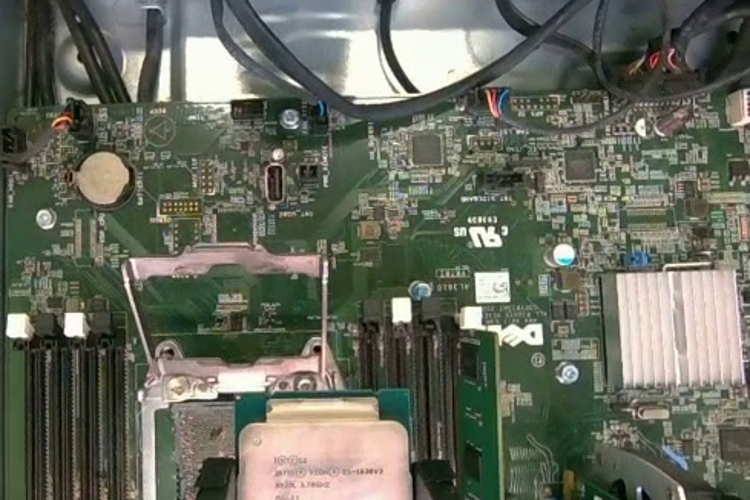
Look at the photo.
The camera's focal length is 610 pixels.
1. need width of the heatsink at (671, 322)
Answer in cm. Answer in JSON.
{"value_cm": 4.8}
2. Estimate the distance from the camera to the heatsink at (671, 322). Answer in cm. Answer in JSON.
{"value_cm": 21.7}
